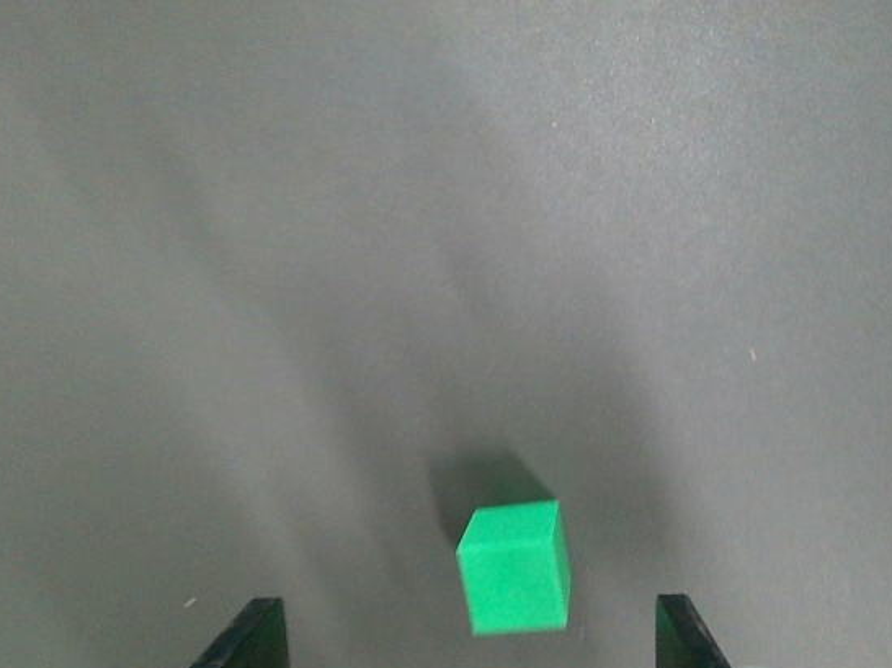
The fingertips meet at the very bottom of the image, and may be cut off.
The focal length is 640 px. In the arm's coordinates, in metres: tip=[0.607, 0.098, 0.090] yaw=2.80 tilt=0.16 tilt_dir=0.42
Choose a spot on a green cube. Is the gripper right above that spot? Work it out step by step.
Green cube: at (513, 562)
Where the gripper would land: (503, 543)
Gap right in the image ≈ 0.004 m
Gap up in the image ≈ -0.006 m
Image right, in the arm's axes = (cos(yaw), sin(yaw)) = (cos(2.80), sin(2.80)) = (-0.942, 0.335)
Image up, in the arm's axes = (-sin(yaw), cos(yaw)) = (-0.335, -0.942)
Move = gap right × image right + gap up × image up = 0.004 × (-0.942, 0.335) + (-0.006) × (-0.335, -0.942) = (-0.002, 0.007) m
Target = tip + move = (0.607, 0.098) + (-0.002, 0.007) = (0.605, 0.105) m
Distance to move = √((-0.002)² + 0.007²) = 0.007 m
Lined up (within 0.02 m)? 0.007 < 0.02, so yes
